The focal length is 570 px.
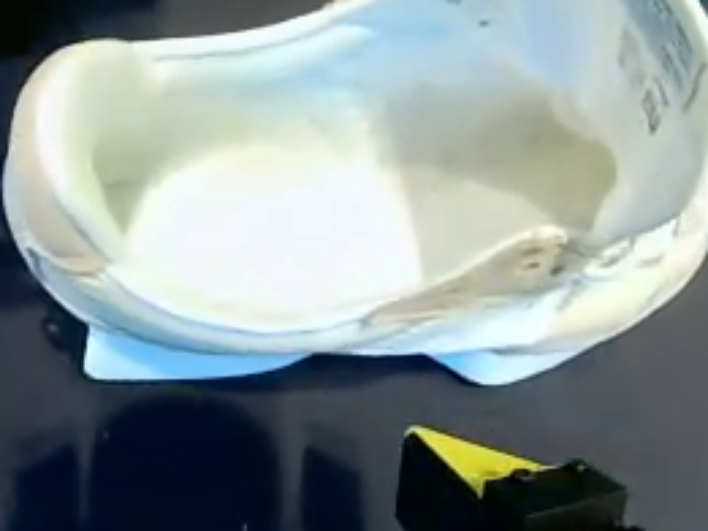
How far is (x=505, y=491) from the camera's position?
0.275 feet

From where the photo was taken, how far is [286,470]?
0.204 meters

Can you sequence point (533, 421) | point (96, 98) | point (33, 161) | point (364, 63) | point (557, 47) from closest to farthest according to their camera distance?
point (33, 161), point (96, 98), point (557, 47), point (364, 63), point (533, 421)

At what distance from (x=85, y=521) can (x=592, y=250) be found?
0.618 ft

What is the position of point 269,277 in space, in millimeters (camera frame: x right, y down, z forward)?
(-28, 4, 190)

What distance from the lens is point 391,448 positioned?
0.710 ft

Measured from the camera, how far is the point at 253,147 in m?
0.187

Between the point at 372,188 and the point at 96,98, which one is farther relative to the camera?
the point at 372,188

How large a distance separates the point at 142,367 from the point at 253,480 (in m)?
0.060

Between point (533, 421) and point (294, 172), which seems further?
point (533, 421)

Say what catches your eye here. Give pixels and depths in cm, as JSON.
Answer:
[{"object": "white shoe", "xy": [378, 174], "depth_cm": 20.6}]

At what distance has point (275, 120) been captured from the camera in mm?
180

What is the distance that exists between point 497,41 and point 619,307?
0.356ft

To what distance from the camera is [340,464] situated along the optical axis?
0.689 ft

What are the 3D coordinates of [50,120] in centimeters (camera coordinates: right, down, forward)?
(-5.6, -2.7, 9.3)

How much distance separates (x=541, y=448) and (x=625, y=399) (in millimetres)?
54

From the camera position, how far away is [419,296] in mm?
127

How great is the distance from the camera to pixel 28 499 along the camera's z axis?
0.176 m
